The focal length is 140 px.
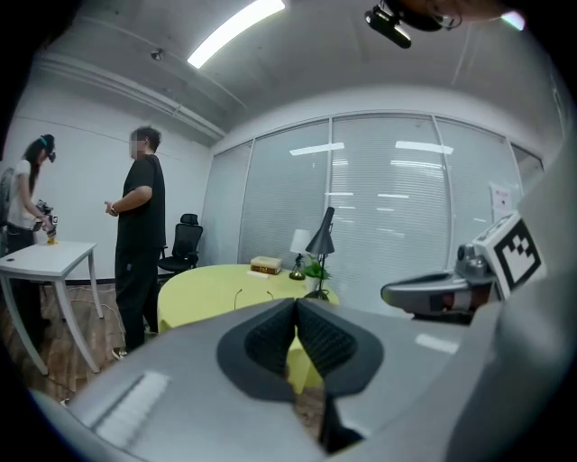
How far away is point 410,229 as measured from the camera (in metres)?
0.879

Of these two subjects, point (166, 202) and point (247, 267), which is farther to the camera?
point (166, 202)

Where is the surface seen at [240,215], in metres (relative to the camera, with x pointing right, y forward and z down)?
(-0.669, 1.723, -0.194)

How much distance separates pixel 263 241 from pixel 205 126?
88.45 inches

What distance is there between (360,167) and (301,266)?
1.017 metres

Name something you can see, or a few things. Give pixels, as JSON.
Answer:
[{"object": "glasses", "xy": [236, 298]}, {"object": "standing person", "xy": [139, 225]}]

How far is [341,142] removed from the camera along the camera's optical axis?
1178mm

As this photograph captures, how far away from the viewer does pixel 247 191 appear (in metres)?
1.697

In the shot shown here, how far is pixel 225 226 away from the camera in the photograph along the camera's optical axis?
1.855m

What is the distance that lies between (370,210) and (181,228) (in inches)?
103.22

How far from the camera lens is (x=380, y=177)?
1.006 metres

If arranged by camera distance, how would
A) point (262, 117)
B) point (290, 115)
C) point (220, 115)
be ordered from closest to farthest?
1. point (290, 115)
2. point (262, 117)
3. point (220, 115)

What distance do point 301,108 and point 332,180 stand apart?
3.805 feet

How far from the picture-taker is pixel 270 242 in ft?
4.829

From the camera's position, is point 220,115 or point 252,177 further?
point 220,115

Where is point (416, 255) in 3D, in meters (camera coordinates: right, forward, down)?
(0.990, 0.844, 0.206)

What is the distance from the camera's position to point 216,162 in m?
2.165

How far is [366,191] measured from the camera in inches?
41.78
